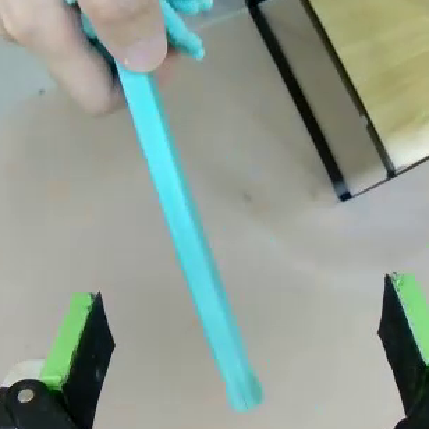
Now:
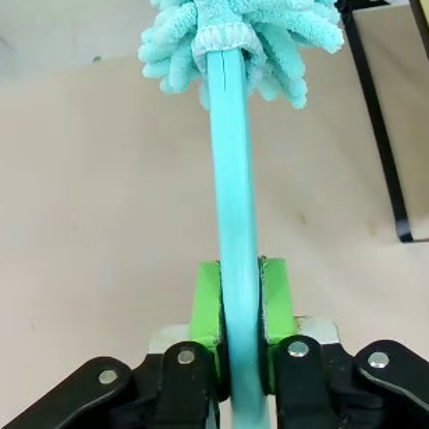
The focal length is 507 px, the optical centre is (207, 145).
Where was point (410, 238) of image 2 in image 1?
[348, 196]
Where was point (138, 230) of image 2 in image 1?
[104, 239]
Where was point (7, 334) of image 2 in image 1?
[7, 359]
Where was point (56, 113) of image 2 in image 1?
[10, 149]
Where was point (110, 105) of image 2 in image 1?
[57, 132]
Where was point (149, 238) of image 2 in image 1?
[115, 244]
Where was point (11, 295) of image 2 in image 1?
[4, 322]
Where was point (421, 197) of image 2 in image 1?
[352, 157]
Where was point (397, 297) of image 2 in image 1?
[349, 251]
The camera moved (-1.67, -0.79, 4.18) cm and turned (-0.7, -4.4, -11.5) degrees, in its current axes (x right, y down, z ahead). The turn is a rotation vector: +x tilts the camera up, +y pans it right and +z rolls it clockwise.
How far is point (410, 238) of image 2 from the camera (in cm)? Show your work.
In image 1: (348, 196)
Lens distortion: too large to triangulate
Depth ≈ 38.7 cm
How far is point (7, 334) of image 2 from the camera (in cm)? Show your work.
In image 1: (7, 359)
Lens distortion: too large to triangulate
Depth ≈ 40.6 cm
